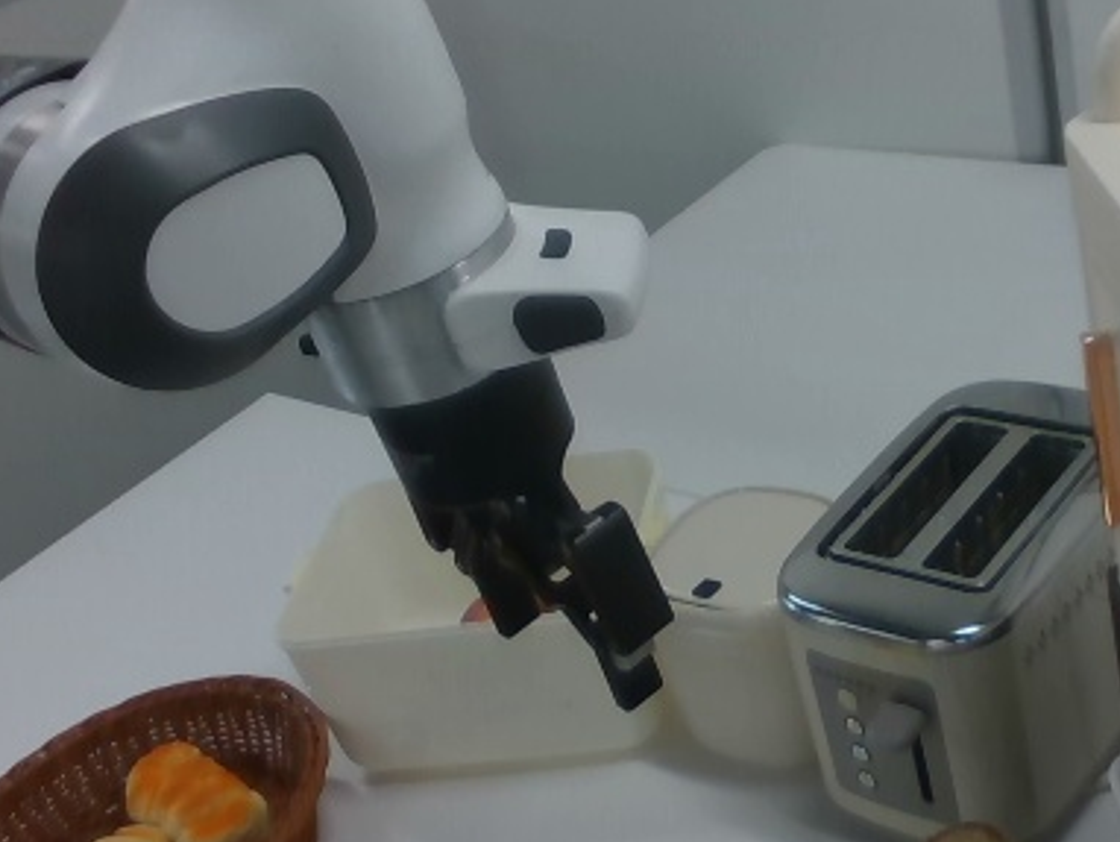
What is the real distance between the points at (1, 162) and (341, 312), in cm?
12.4
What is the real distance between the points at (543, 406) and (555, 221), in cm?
7.2
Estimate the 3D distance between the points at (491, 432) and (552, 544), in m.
0.06
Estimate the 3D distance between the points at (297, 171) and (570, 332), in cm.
12.3
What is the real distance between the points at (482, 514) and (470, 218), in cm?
14.7
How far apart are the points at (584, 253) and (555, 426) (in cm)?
7.8
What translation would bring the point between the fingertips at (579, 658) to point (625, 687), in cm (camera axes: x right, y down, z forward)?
2.3, 0.8, -4.6
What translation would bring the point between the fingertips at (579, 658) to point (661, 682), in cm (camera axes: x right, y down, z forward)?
3.8, 0.5, -4.4
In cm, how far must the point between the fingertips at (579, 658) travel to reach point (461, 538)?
7.9
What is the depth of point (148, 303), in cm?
55.2
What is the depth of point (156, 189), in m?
0.55
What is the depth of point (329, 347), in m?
0.66
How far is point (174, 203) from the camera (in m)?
0.55
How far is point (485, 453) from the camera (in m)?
0.68
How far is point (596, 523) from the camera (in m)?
0.69
